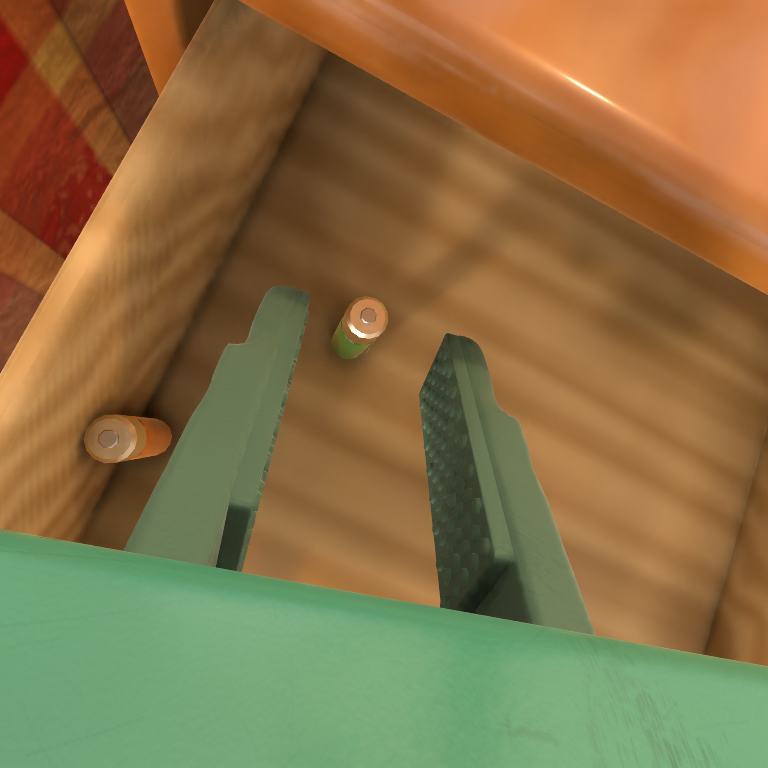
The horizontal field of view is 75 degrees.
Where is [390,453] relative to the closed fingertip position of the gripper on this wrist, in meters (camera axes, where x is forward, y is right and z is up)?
(0.061, 0.007, -0.046)

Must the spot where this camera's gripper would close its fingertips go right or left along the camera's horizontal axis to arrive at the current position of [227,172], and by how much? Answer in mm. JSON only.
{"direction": "left", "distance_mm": 46}

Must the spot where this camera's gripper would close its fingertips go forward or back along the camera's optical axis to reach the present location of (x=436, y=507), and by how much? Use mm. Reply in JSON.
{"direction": "back", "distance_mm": 42}

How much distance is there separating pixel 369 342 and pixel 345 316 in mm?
14

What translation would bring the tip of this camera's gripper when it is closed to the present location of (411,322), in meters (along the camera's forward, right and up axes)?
(0.068, 0.016, 0.009)

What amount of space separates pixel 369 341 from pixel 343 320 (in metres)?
0.011

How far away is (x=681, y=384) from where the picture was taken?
238 mm

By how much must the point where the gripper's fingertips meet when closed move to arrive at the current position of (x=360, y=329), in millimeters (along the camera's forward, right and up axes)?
(13, -3, 0)

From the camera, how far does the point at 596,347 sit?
0.231 m

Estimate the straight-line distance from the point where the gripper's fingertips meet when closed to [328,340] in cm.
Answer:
6.3

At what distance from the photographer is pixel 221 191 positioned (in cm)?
16.3

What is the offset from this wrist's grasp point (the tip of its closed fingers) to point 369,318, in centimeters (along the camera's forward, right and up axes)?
(1.2, 0.0, 0.4)

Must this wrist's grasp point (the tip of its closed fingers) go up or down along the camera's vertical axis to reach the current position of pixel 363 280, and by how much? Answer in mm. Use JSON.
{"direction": "up", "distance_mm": 27}

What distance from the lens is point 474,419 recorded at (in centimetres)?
10.3

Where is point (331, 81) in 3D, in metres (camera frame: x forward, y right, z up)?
(0.216, -0.023, 0.132)

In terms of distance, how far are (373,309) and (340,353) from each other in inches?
1.72

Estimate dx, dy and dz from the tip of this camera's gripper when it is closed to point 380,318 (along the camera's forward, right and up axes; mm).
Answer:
(15, 3, 4)

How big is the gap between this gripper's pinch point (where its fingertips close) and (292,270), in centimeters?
7.5

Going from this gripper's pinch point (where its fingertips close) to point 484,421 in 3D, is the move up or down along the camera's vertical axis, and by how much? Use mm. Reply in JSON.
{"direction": "down", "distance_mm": 25}

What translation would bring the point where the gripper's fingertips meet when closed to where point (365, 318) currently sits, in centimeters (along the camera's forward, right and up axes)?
(1.2, -0.2, 0.4)
